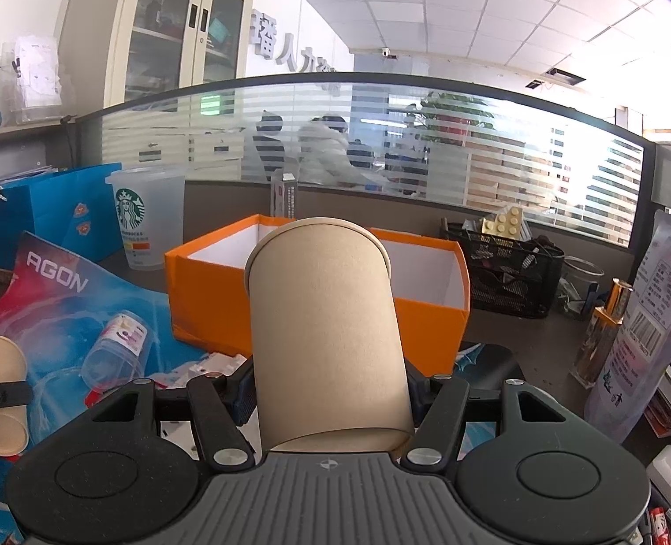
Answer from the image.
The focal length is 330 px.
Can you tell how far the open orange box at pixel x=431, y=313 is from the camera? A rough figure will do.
That's 231 millimeters.

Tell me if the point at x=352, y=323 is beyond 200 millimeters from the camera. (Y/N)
N.

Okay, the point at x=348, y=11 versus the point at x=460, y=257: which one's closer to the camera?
The point at x=460, y=257, I think.

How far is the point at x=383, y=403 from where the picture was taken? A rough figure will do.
91 millimeters, roughly.

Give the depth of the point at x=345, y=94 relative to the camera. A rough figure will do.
Somewhere near 519 millimeters.

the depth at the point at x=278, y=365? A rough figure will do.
Looks like 99 millimeters.

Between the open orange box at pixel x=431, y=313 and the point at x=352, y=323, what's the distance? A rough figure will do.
The distance is about 142 millimeters.

